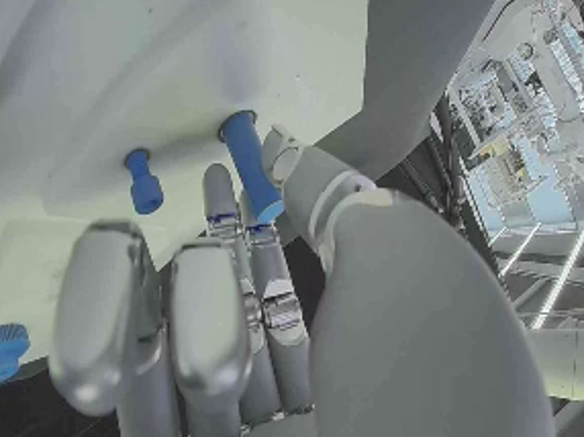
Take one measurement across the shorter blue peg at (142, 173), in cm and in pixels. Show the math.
Real span ≈ 2.4 cm
Endpoints: (138, 149), (150, 213)
Span in pixels = √((150 - 138)² + (213 - 149)²) = 65 px
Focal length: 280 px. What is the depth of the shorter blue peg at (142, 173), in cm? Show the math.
Distance from the camera = focal length × real span / span in pixels = 280 × 2.4 / 65 = 10.3 cm
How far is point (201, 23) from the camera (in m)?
0.076
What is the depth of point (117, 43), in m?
0.059
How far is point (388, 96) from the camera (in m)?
0.249
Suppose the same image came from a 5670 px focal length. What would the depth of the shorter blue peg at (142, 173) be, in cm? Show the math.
Distance from the camera = focal length × real span / span in pixels = 5670 × 2.4 / 65 = 209.4 cm
